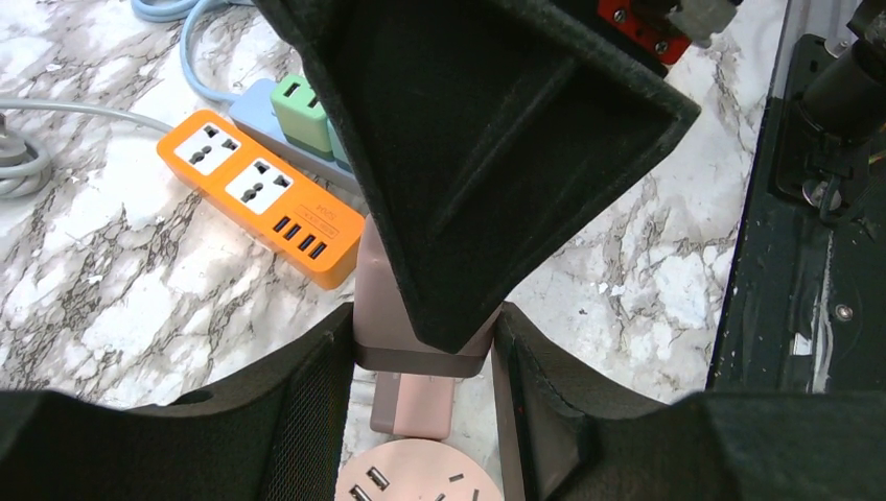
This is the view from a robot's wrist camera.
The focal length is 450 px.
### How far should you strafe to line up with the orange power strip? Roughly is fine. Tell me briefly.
9 cm left, more or less.

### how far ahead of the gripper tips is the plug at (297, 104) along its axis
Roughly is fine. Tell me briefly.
The plug at (297, 104): 17 cm.

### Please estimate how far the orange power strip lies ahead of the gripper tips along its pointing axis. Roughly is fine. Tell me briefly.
13 cm from the fingertips.

